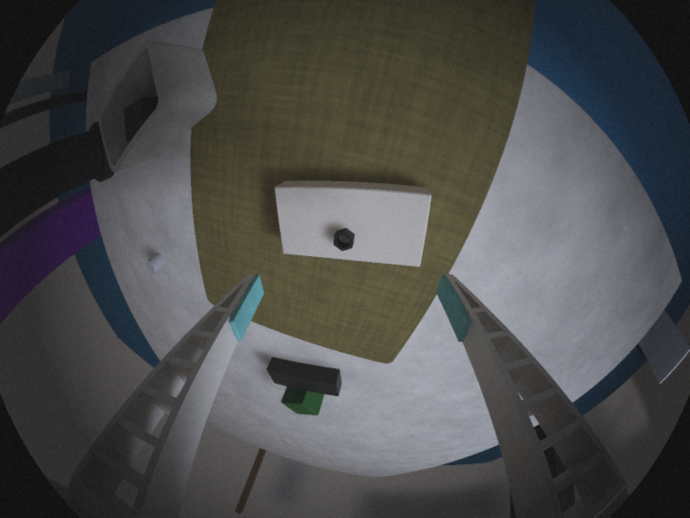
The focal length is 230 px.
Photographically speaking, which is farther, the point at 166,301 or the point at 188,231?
the point at 166,301

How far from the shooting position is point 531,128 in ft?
0.34

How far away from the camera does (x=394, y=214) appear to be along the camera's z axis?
5.58 inches

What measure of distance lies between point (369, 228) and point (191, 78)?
0.581 ft

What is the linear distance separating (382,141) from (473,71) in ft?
0.27

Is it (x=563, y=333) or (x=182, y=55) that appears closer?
(x=182, y=55)

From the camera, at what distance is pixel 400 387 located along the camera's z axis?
0.28 meters

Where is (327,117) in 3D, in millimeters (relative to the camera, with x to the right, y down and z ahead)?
(-12, -95, 135)

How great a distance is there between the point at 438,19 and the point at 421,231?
0.495 ft

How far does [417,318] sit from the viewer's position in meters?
0.21

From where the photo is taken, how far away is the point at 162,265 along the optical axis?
245 mm

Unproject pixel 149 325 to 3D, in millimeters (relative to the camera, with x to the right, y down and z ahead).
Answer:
(-462, 158, 392)

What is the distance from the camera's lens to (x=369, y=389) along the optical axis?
30.0 cm

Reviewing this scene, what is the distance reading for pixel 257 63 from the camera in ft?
0.39

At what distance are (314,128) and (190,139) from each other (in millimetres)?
122

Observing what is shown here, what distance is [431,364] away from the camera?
244mm

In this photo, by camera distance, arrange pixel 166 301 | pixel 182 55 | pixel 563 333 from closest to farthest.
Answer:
pixel 182 55 → pixel 563 333 → pixel 166 301
